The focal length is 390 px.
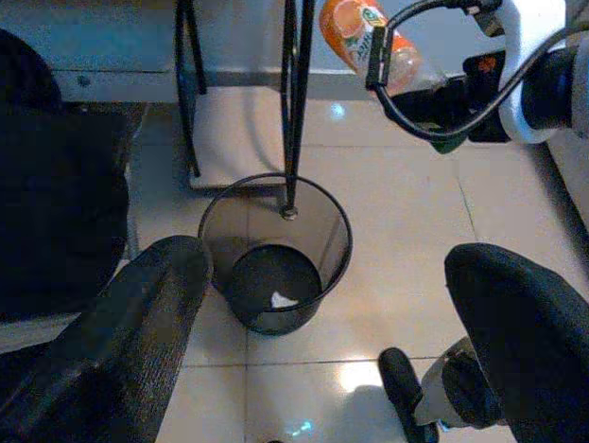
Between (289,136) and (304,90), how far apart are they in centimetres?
12.0

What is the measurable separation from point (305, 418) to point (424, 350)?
0.281m

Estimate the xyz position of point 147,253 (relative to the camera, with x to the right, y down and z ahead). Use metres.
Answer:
(-0.032, 0.007, 0.083)

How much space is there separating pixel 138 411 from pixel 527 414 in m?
0.070

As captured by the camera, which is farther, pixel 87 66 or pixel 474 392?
pixel 87 66

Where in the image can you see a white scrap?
[285,299]

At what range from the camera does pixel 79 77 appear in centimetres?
64.3

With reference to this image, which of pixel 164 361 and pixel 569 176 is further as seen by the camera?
pixel 569 176

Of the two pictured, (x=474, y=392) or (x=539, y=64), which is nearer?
(x=539, y=64)

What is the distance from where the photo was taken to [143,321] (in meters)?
0.066

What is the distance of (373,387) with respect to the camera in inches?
29.70

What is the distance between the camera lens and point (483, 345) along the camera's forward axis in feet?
0.273

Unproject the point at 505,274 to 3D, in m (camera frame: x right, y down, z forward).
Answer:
(0.044, 0.011, 0.079)

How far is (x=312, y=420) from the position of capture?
28.35 inches

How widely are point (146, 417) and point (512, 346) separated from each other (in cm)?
7.1

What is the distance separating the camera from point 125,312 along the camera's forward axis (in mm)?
65

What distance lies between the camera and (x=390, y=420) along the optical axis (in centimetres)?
72.7

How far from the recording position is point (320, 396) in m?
0.741
